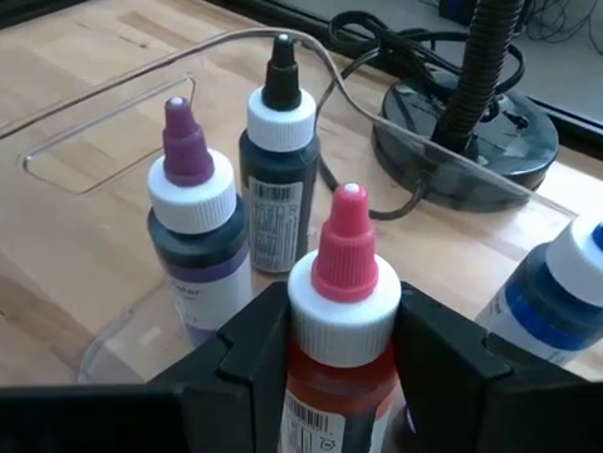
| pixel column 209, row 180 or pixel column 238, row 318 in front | Pixel column 238, row 318 |
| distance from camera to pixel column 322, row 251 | 9 cm |
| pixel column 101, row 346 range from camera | 19 cm |
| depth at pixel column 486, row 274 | 24 cm |
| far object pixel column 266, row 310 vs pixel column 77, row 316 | Pixel column 77, row 316 |
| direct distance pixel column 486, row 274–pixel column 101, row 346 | 21 cm |
